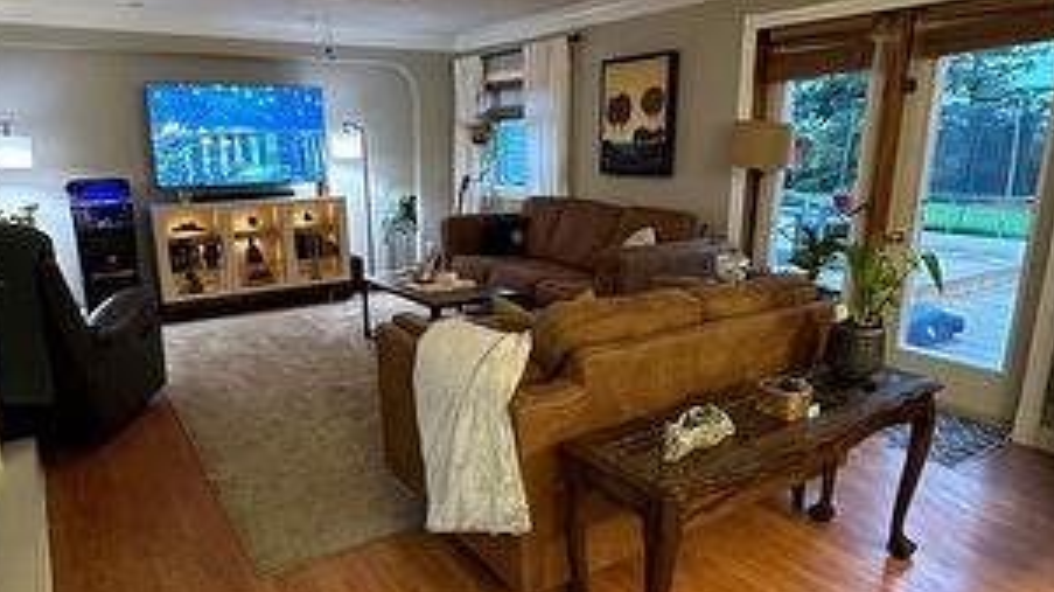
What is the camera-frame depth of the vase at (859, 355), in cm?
223.8
